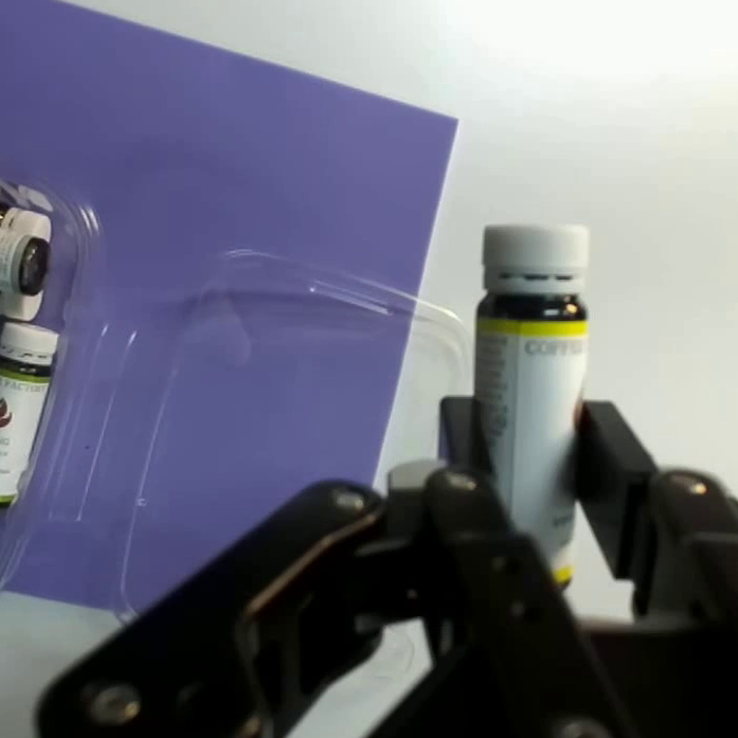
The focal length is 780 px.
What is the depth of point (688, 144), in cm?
37.5
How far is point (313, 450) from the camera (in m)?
0.367
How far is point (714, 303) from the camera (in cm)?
38.4
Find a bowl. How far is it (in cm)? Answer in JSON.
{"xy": [70, 266], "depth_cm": 34.5}
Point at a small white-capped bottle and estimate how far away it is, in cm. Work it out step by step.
Position in the image: (531, 352)
Opposite edges: (473, 395), (581, 400)
Apparent size = √((581 − 473)² + (400 − 395)²) = 108 px
Real size ≈ 2.2 cm
Depth = focal length × real size ÷ apparent size = 780 × 2.2 ÷ 108 = 15.9 cm
